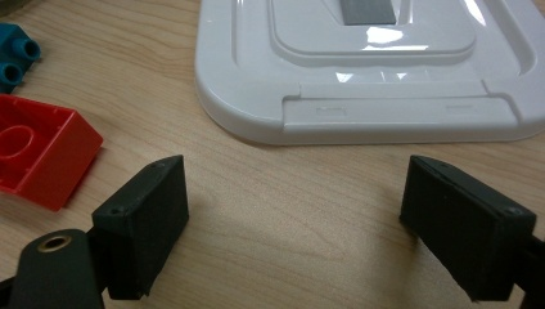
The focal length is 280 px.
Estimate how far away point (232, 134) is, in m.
0.118
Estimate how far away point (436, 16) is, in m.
0.138
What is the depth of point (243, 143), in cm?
11.6
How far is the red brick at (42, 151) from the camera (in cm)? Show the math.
Actual size ~ 3.2 cm
Endpoints: (31, 201), (54, 106)
Size in pixels = sqrt((54 - 31)**2 + (201 - 106)**2) = 98 px
Depth = focal length * actual size / size in pixels = 280 * 3.2 / 98 = 9.1 cm
